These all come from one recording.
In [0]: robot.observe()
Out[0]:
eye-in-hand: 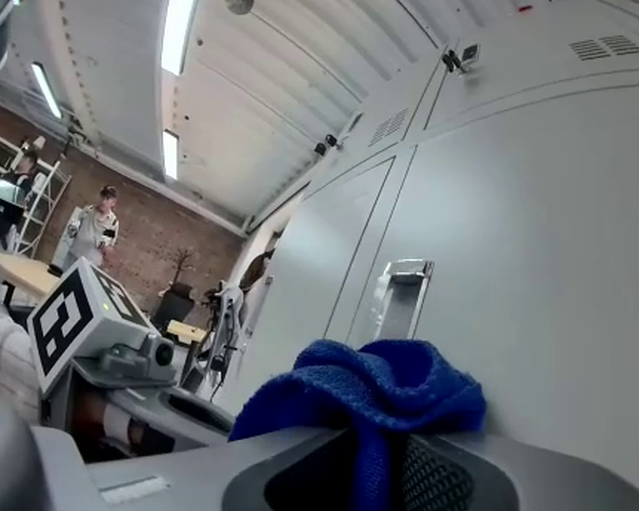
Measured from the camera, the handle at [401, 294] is 0.134m away.
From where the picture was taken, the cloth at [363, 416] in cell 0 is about 0.073m away.
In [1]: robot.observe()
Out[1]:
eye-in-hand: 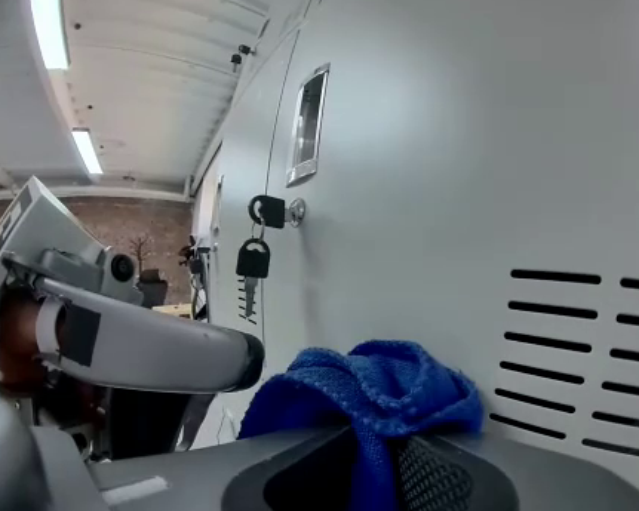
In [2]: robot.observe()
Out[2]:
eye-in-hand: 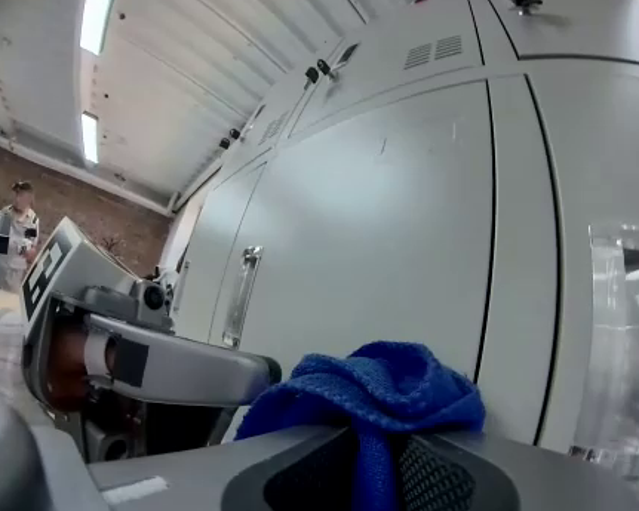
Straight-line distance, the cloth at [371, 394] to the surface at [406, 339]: 0.035m.
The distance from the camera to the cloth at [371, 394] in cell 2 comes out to 0.079m.
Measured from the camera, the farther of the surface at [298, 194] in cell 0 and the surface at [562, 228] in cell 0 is the surface at [298, 194] in cell 0.
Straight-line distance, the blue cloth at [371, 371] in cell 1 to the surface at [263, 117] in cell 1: 0.310m.
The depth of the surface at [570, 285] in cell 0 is 0.055m.
